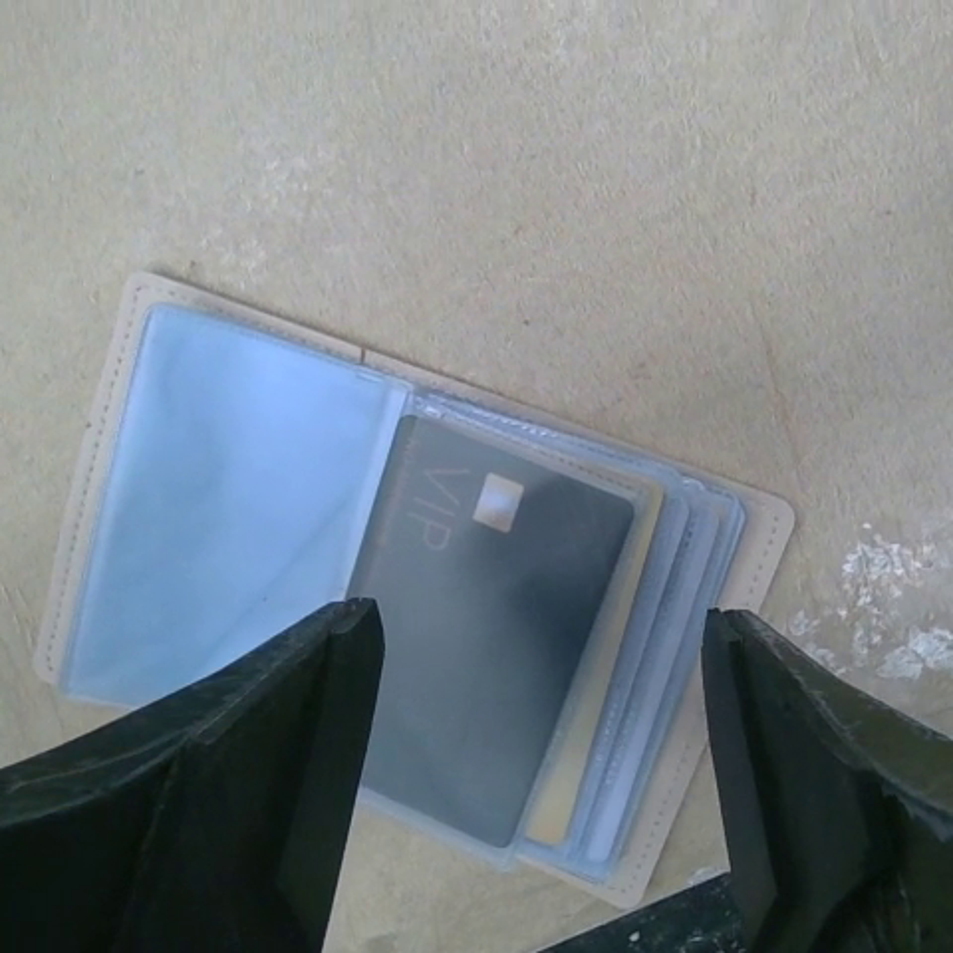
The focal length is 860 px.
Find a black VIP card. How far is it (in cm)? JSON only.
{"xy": [493, 544], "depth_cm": 18.4}
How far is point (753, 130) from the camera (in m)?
0.174
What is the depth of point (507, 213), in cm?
18.3
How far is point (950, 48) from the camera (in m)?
0.167
